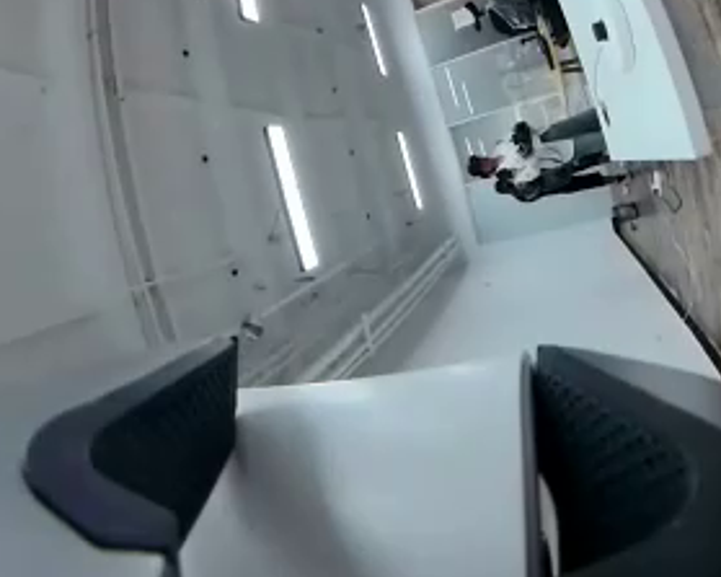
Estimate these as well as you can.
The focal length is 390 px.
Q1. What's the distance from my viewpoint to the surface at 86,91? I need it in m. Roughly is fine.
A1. It's 1.89 m away.

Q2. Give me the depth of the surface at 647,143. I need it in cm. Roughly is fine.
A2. 44 cm or so.

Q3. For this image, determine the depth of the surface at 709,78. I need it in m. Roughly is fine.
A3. Maybe 0.28 m.

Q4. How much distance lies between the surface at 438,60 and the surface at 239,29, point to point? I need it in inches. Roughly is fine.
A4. Around 128 in, point to point.

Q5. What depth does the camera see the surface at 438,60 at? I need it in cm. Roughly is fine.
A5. Looks like 517 cm.

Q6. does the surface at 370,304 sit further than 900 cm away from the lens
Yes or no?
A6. no

